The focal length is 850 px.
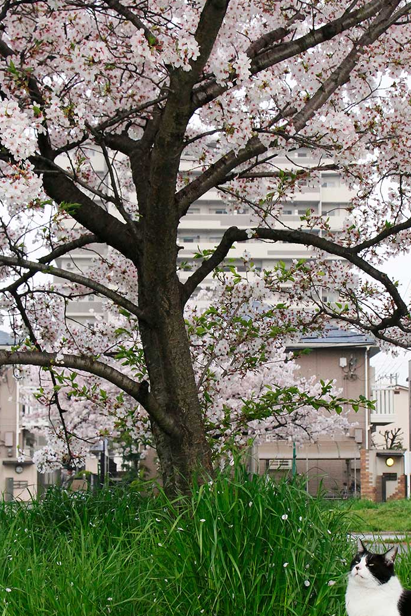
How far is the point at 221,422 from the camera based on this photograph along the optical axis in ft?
24.9

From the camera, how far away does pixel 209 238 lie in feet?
205

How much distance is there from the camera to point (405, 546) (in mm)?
7926

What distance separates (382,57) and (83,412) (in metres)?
17.2

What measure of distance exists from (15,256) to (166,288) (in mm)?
1915

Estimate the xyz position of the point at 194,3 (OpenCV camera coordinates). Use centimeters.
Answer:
(-9, -255, 704)

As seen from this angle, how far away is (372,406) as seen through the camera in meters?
6.94

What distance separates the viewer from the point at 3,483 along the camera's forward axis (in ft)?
110

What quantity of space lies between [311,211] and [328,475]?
296cm

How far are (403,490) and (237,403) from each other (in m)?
9.01

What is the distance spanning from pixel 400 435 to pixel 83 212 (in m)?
45.0

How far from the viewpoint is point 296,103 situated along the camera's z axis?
7.24 metres

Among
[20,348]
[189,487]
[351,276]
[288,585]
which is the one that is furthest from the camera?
[351,276]

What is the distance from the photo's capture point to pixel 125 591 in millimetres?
5250

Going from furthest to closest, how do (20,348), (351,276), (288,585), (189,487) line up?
(351,276) → (20,348) → (189,487) → (288,585)

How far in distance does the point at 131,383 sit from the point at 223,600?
208 centimetres

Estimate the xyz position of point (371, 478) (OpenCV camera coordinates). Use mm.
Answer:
(5703, 5843, 29045)

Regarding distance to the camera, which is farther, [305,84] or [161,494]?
[305,84]

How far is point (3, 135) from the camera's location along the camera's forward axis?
4799 mm

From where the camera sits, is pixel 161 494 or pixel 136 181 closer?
pixel 161 494

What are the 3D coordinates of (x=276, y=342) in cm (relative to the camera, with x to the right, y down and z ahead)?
(78, 38, 932)

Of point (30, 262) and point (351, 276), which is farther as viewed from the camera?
point (351, 276)

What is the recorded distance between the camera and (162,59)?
5.81m
